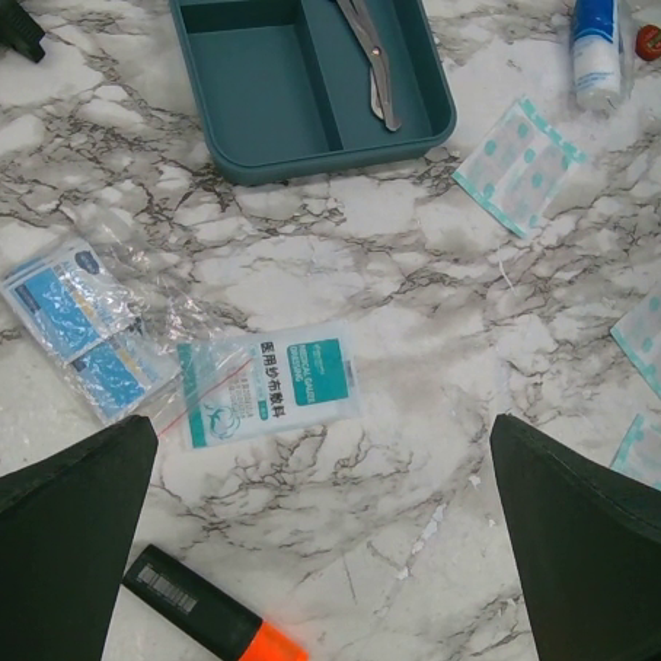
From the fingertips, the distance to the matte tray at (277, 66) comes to 0.296 metres.
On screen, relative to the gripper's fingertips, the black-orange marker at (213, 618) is lower.
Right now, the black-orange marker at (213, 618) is 0.195 metres from the gripper tips.
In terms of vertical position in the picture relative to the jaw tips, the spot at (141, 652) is further down.
